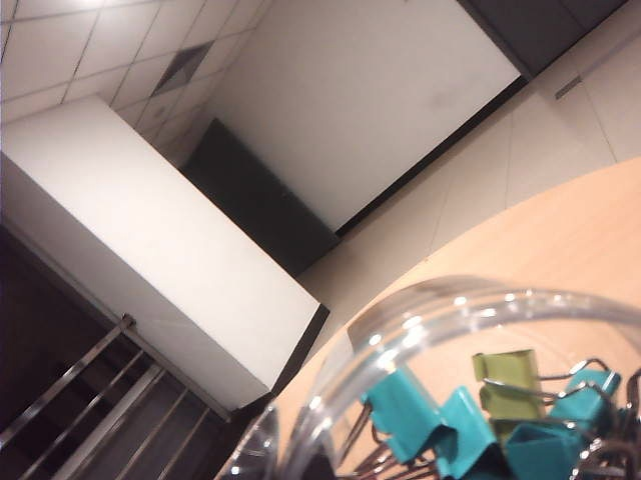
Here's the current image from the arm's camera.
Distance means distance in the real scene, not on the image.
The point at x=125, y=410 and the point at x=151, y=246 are 3.5 ft apart.
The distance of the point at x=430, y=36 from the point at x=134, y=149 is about 7.0 ft.
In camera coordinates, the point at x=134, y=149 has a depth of 8.9 ft.
